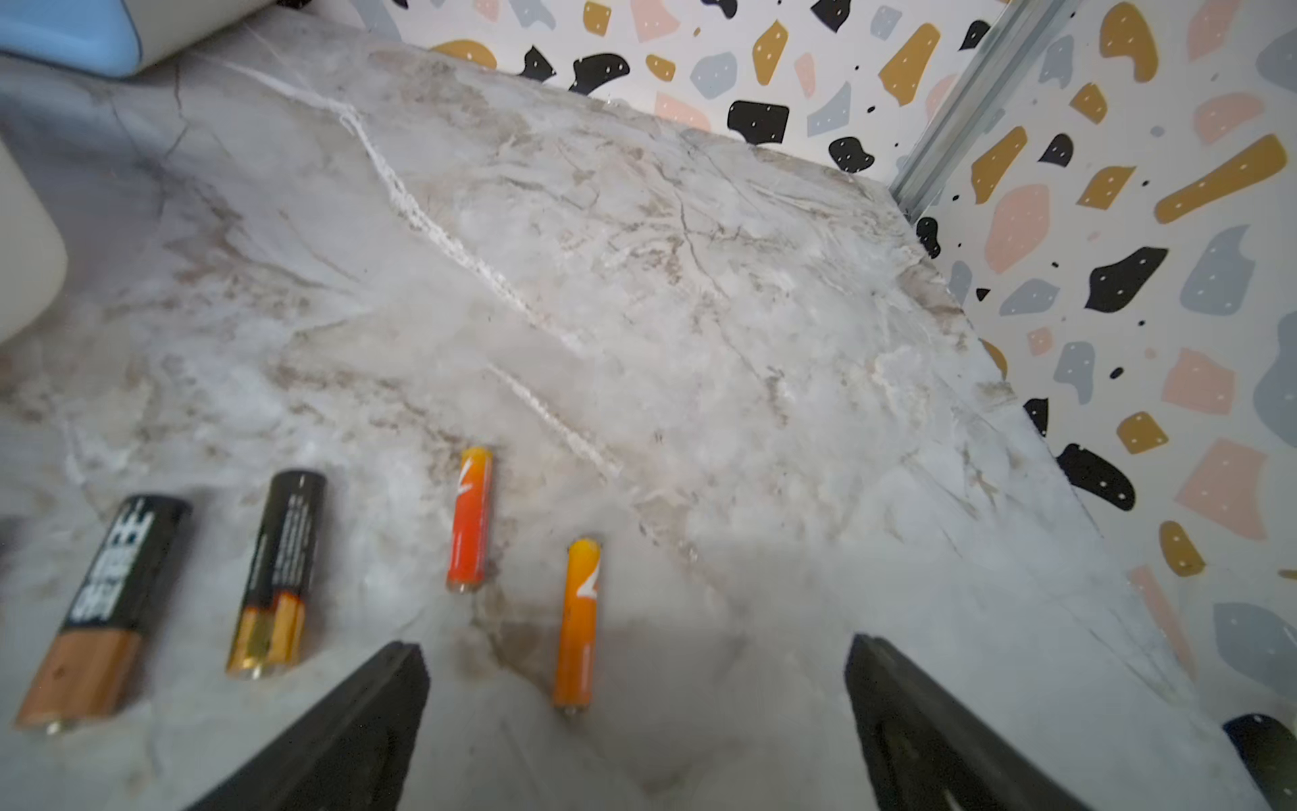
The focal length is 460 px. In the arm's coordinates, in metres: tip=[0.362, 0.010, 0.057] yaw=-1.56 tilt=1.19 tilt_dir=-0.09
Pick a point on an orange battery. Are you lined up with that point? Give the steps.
Orange battery: pixel (574, 674)
Going straight down, the gripper lands at: (602, 705)
Gap right in the picture ≈ -0.009 m
Gap up in the picture ≈ 0.005 m
Picture right, in the arm's axes = (cos(yaw), sin(yaw)) = (cos(-1.56), sin(-1.56)) = (0.011, -1.000)
Picture up, in the arm's axes = (-sin(yaw), cos(yaw)) = (1.000, 0.011)
Move = gap right · picture right + gap up · picture up = -0.009 · (0.011, -1.000) + 0.005 · (1.000, 0.011) = (0.005, 0.009) m
Goal = tip + move = (0.362, 0.010) + (0.005, 0.009) = (0.367, 0.019) m
Length of the move = √(0.005² + 0.009²) = 0.010 m
Lined up (within 0.02 m)? 0.010 < 0.02, so yes
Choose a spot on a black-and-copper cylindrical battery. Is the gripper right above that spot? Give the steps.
Black-and-copper cylindrical battery: pixel (267, 632)
Going straight down, the gripper lands at: (602, 705)
Gap right in the picture ≈ -0.085 m
Gap up in the picture ≈ 0.008 m
Picture right, in the arm's axes = (cos(yaw), sin(yaw)) = (cos(-1.56), sin(-1.56)) = (0.011, -1.000)
Picture up, in the arm's axes = (-sin(yaw), cos(yaw)) = (1.000, 0.011)
Move = gap right · picture right + gap up · picture up = -0.085 · (0.011, -1.000) + 0.008 · (1.000, 0.011) = (0.007, 0.085) m
Goal = tip + move = (0.362, 0.010) + (0.007, 0.085) = (0.369, 0.095) m
Length of the move = √(0.007² + 0.085²) = 0.085 m
Lined up (within 0.02 m)? 0.085 ≥ 0.02, so no
